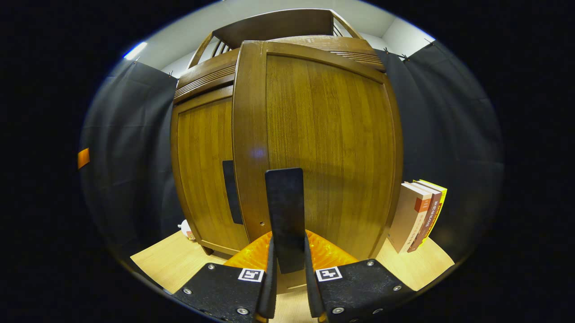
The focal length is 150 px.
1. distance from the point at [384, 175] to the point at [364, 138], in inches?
3.2
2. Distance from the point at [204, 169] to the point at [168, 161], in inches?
29.6
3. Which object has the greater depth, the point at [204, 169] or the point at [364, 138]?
point at [204, 169]
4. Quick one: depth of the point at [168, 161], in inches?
28.7
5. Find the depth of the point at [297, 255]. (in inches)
4.5
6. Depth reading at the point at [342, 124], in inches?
6.7
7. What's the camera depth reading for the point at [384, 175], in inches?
7.7
